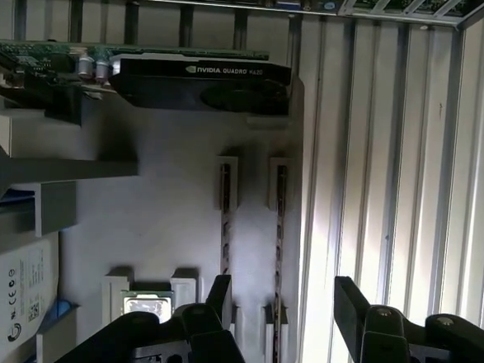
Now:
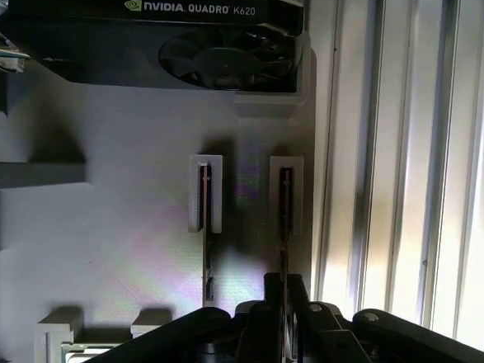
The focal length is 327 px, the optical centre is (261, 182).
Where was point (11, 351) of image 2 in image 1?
[82, 298]
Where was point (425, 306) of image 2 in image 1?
[387, 270]
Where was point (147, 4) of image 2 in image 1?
[199, 68]
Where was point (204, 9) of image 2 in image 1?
[232, 71]
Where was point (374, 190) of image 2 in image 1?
[347, 183]
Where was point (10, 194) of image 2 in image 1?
[82, 183]
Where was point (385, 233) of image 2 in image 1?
[355, 214]
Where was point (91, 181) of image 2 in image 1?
[141, 175]
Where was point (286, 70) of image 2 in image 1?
[281, 99]
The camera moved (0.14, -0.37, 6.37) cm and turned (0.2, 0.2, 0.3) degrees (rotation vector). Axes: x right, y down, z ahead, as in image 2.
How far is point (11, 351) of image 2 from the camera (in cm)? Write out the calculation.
In image 1: (82, 298)
Lens distortion: small
Corrected for the turn = (82, 298) rotated by (-0.2, -0.2, -0.3) degrees = (81, 300)
Shift in x = 81 - 11 = 70 px
Pixels from centre = 81 - 261 = -180 px
Depth = (focal length * move right - pixels from centre * move ahead) / shift = (327 * 0.14 - (-180) * 6.37) / 70 = (45.78 - (-1146.6)) / 70 = 1192.38 / 70 = 17.0 cm
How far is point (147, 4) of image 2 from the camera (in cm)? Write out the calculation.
In image 1: (199, 68)
Lens distortion: small
Corrected for the turn = (199, 68) rotated by (-0.2, -0.2, -0.3) degrees = (197, 70)
Shift in y = 70 - 4 = 66 px
Pixels from centre = 70 - 182 = -112 px
Depth = (focal length * move down - pixels from centre * move ahead) / shift = (327 * (-0.37) - (-112) * 6.37) / 66 = (-120.99 - (-713.44)) / 66 = 592.45 / 66 = 9.0 cm
